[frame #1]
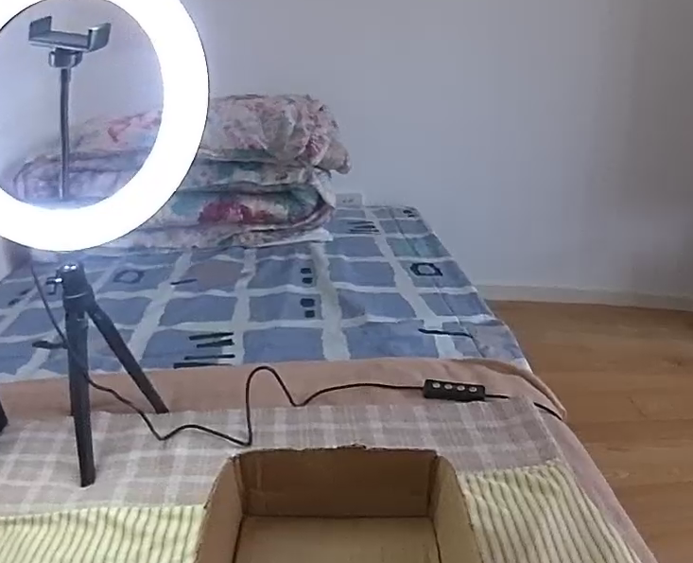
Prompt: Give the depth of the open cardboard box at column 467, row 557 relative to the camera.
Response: Relative to the camera, the open cardboard box at column 467, row 557 sits at a depth of 33.3 cm.

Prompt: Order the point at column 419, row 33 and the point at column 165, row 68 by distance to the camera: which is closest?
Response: Checking the point at column 419, row 33 against the point at column 165, row 68, the one with less depth is the point at column 165, row 68.

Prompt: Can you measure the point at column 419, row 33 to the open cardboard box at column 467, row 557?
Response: Measured in 3D, the distance from the point at column 419, row 33 to the open cardboard box at column 467, row 557 is 153.7 cm.

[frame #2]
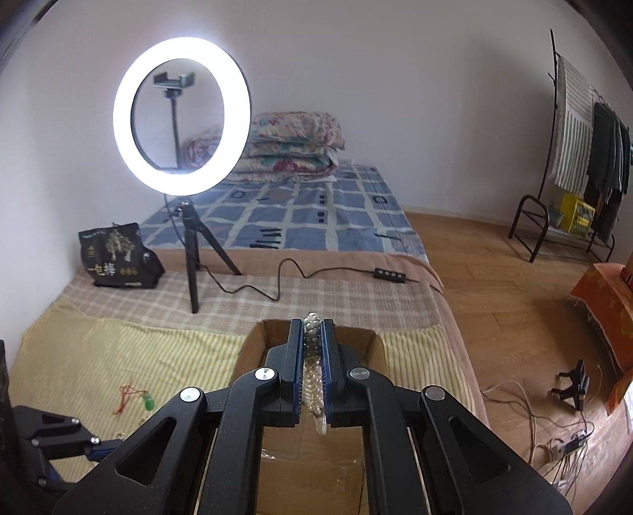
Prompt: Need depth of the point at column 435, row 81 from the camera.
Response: Seen from the camera, the point at column 435, row 81 lies at a depth of 103.5 cm.

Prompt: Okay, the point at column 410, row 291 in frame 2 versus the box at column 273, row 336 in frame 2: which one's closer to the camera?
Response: Between the point at column 410, row 291 in frame 2 and the box at column 273, row 336 in frame 2, the one closer to the camera is the box at column 273, row 336 in frame 2.

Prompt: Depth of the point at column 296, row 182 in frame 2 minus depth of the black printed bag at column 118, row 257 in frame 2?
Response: Subtracting the depth of the black printed bag at column 118, row 257 in frame 2 from that of the point at column 296, row 182 in frame 2 gives 64.7 cm.

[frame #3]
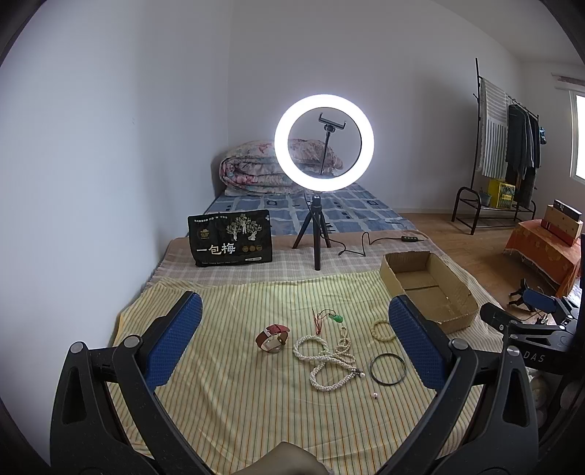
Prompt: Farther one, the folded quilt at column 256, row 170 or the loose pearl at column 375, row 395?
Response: Between the folded quilt at column 256, row 170 and the loose pearl at column 375, row 395, the greater distance from the camera belongs to the folded quilt.

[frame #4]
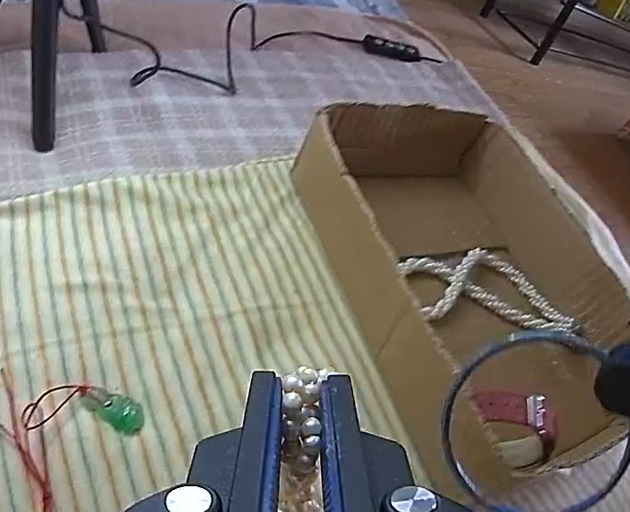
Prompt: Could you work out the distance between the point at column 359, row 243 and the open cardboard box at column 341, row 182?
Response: The distance separating the point at column 359, row 243 and the open cardboard box at column 341, row 182 is roughly 3.7 cm.

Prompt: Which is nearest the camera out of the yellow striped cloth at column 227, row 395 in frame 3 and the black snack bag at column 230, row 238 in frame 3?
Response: Of the yellow striped cloth at column 227, row 395 in frame 3 and the black snack bag at column 230, row 238 in frame 3, the lower depth value goes to the yellow striped cloth.

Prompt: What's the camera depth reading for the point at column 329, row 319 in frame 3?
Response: The camera sees the point at column 329, row 319 in frame 3 at a depth of 43.8 cm.

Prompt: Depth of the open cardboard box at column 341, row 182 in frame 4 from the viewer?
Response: From where the picture was taken, the open cardboard box at column 341, row 182 in frame 4 is about 32.0 cm away.

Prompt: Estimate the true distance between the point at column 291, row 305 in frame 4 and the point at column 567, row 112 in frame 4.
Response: As the crow flies, the point at column 291, row 305 in frame 4 to the point at column 567, row 112 in frame 4 is 154.3 cm.

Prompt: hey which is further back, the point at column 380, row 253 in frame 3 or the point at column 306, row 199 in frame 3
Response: Of the point at column 380, row 253 in frame 3 and the point at column 306, row 199 in frame 3, the more distant from the viewpoint is the point at column 306, row 199 in frame 3.

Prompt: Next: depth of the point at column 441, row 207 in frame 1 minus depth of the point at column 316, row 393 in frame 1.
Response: Depth-wise, the point at column 441, row 207 in frame 1 exceeds the point at column 316, row 393 in frame 1 by 112.9 cm.

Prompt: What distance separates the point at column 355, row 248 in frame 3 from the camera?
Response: From the lens, the point at column 355, row 248 in frame 3 is about 71.7 cm away.

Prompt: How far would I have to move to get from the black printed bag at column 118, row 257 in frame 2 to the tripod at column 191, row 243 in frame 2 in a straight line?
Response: The distance from the black printed bag at column 118, row 257 in frame 2 to the tripod at column 191, row 243 in frame 2 is 22.4 cm.

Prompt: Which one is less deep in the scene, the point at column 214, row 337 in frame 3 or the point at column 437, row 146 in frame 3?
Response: Of the two, the point at column 214, row 337 in frame 3 and the point at column 437, row 146 in frame 3, the one nearest the camera is the point at column 214, row 337 in frame 3.

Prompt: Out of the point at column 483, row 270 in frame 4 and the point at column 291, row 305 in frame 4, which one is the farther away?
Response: Between the point at column 483, row 270 in frame 4 and the point at column 291, row 305 in frame 4, the greater distance from the camera belongs to the point at column 483, row 270 in frame 4.

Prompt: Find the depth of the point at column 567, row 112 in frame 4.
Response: The distance between the lens and the point at column 567, row 112 in frame 4 is 157.0 cm.

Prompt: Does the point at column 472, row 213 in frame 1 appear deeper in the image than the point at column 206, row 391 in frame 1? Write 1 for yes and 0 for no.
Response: 1

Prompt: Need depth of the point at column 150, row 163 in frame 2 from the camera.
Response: From where the picture was taken, the point at column 150, row 163 in frame 2 is about 32.0 cm away.

